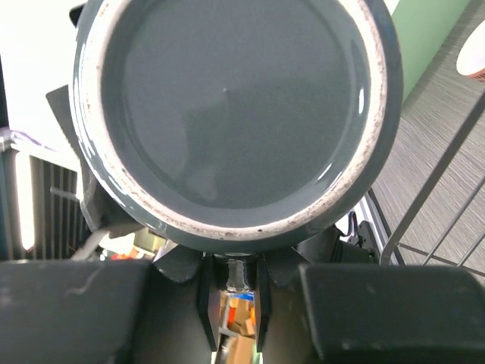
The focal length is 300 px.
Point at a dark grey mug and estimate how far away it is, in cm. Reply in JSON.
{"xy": [236, 121], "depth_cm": 8.1}
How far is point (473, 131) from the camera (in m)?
0.391
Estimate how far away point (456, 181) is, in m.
0.388
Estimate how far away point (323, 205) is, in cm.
8.1
